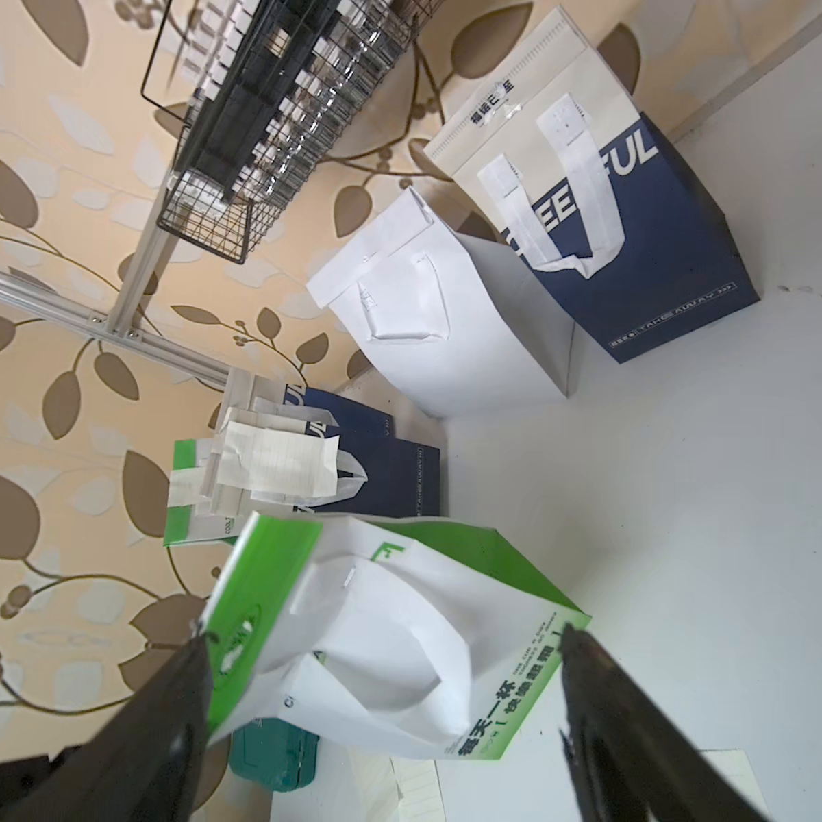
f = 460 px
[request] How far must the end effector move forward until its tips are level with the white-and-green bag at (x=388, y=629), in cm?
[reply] 10.2 centimeters
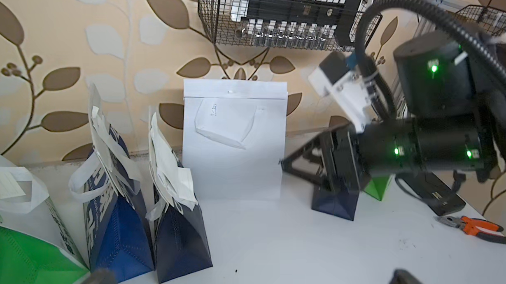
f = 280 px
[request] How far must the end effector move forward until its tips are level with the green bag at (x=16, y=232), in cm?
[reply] 19.6 centimeters
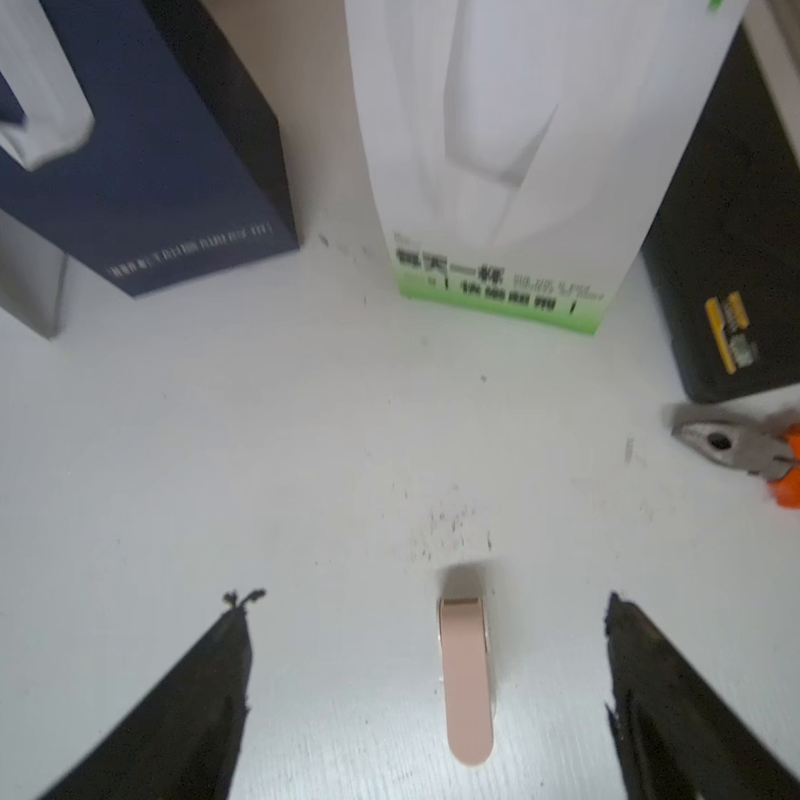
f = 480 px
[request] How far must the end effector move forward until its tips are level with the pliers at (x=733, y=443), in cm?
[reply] 15.1 centimeters
